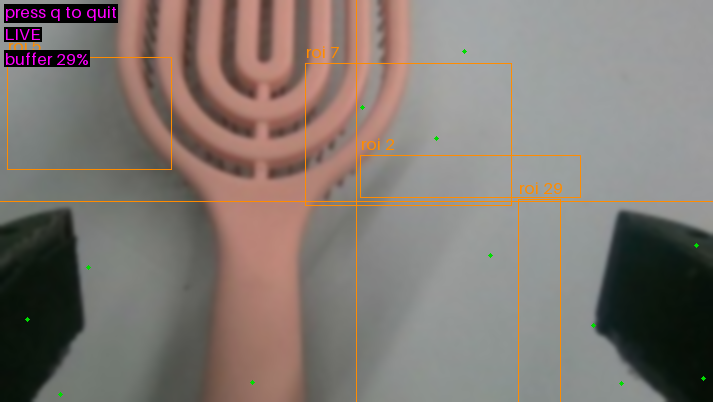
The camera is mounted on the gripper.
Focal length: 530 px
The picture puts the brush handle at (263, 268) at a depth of 12 cm.
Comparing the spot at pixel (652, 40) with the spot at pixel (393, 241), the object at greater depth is the spot at pixel (652, 40).
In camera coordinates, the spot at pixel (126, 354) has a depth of 14 cm.
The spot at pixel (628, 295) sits 9 cm from the camera.
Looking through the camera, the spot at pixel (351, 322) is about 15 cm away.
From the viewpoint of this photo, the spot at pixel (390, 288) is 16 cm away.
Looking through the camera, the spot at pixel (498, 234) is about 17 cm away.
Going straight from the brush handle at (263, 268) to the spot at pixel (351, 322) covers 4 cm.
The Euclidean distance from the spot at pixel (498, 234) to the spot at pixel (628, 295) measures 8 cm.
